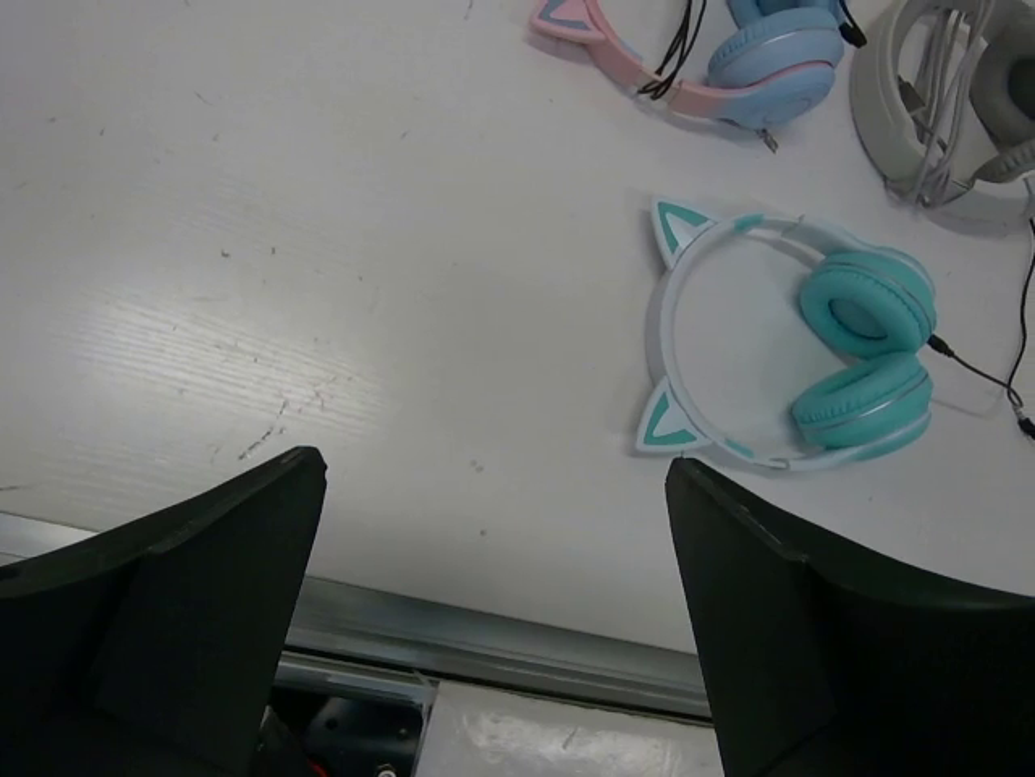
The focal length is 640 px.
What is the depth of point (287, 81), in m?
0.377
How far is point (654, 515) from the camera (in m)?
0.422
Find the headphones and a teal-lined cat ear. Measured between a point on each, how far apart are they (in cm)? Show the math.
Headphones: at (867, 298), depth ≈ 42.0 cm
Teal-lined cat ear: at (681, 222), depth ≈ 42.5 cm
Offset in the image plane ≈ 13.3 cm
Depth offset = 42.5 − 42.0 = 0.5 cm
Distance = √(offset in the image plane² + depth offset²) = √(13.3² + 0.5²) = 13.3 cm
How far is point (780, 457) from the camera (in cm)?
45.8
